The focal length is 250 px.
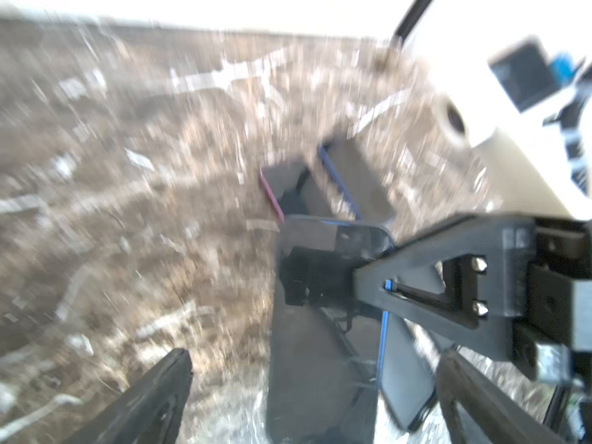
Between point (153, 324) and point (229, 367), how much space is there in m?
0.074

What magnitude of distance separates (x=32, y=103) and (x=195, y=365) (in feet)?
0.925

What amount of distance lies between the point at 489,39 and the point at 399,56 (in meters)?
0.189

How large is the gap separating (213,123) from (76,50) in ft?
0.521

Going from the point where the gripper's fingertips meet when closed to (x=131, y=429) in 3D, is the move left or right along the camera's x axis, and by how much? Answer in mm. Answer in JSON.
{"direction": "left", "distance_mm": 49}

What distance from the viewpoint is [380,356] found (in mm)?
147

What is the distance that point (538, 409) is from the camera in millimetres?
329

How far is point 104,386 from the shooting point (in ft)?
0.644

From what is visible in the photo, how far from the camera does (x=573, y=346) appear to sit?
0.088 m

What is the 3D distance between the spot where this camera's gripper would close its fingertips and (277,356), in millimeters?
74

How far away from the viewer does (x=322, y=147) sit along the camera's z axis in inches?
14.19

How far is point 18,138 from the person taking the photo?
24.5 centimetres

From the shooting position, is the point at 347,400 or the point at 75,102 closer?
the point at 347,400

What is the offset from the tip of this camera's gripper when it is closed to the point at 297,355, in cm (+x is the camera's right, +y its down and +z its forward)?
(-0.4, 2.7, 6.3)

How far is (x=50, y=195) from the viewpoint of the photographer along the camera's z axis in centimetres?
23.5

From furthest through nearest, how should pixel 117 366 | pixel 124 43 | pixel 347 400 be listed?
pixel 124 43 > pixel 117 366 > pixel 347 400

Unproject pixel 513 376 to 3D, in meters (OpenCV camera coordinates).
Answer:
(0.314, 0.207, 0.335)

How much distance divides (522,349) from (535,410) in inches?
14.82

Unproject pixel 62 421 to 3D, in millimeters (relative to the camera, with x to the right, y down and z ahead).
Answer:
(-160, 129, 183)

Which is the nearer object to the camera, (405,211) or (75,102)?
(75,102)

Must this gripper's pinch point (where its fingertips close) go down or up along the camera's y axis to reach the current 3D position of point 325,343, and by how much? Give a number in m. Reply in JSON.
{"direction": "down", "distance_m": 0.019}

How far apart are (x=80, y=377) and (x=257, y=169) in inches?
9.34

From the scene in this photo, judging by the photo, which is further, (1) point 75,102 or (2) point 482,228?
(1) point 75,102

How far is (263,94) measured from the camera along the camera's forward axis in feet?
1.225

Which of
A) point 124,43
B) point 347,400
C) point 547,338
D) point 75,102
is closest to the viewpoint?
point 547,338

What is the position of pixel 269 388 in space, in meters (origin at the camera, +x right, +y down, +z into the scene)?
(-0.016, 0.100, 0.161)

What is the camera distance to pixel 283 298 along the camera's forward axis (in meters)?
0.158
